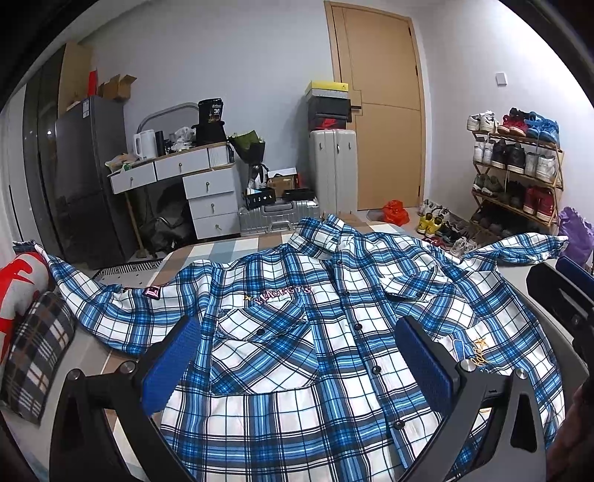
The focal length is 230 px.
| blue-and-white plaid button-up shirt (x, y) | x=316, y=334 |
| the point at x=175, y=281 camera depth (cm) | 37 |
